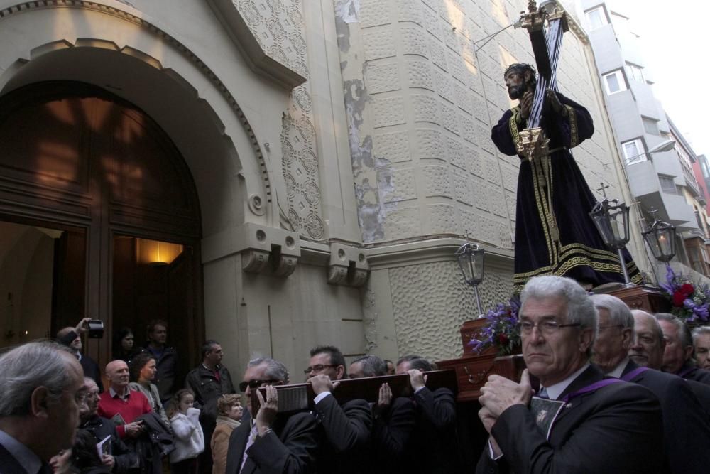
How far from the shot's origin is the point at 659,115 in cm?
2642

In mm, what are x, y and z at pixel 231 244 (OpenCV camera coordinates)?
(-1553, 98, 7250)

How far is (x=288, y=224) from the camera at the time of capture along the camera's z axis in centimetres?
783

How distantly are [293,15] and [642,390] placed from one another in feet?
28.2

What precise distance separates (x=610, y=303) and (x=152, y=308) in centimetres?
659

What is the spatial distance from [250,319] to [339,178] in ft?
10.1

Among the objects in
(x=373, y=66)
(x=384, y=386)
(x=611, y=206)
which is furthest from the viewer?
(x=373, y=66)

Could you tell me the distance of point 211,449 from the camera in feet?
18.7

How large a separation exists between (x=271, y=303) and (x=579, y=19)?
19.7 meters

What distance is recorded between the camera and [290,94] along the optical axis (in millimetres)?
8617

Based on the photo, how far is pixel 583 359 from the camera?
203 cm

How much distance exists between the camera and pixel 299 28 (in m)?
9.29

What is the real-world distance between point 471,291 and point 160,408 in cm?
541

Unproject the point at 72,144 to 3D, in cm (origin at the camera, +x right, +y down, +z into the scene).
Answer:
(-320, -105, 657)

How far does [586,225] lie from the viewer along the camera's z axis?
5148 mm

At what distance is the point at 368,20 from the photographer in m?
10.4

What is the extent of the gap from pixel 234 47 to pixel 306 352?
4.17 m

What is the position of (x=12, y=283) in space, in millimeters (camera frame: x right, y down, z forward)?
(-5103, 698, 8617)

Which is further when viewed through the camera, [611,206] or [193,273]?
[193,273]

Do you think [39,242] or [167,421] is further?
[39,242]

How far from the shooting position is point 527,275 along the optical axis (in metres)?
5.08

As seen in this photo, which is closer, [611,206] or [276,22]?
[611,206]

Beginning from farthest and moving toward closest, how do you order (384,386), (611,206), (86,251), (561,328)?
(86,251) → (611,206) → (384,386) → (561,328)
